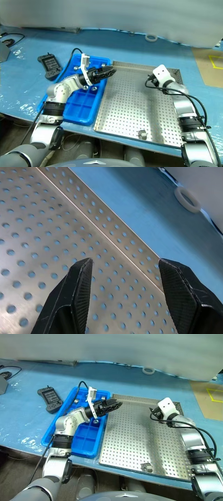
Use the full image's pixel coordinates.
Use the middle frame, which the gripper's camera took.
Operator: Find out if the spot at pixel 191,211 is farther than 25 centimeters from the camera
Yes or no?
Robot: Yes
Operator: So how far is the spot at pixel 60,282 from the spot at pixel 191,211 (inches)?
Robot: 16.3
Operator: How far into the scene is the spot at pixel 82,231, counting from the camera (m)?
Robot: 0.187
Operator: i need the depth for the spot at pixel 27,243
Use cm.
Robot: 14.6
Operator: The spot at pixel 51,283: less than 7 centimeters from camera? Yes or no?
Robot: No
